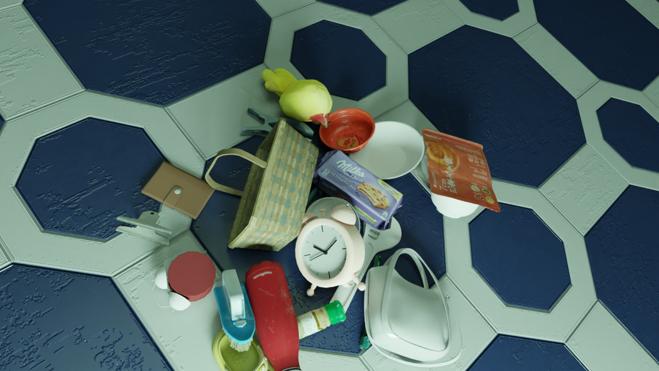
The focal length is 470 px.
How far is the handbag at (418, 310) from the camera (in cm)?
94.8
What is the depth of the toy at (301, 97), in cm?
109.8
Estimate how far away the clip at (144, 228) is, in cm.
89.7
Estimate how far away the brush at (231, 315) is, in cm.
81.7
